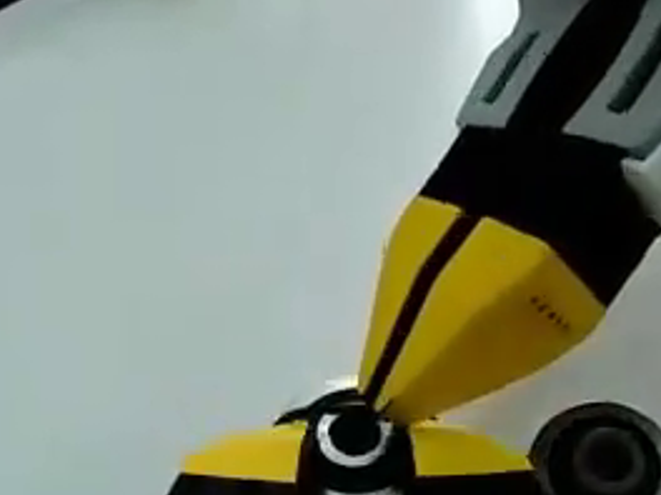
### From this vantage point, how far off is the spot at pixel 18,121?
0.346 meters

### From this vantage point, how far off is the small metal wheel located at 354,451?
0.129 meters

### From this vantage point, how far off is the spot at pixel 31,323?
0.193 meters

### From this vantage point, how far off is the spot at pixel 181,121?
0.315 meters

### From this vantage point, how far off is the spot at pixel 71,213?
0.248 meters

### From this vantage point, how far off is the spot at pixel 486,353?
0.102 meters

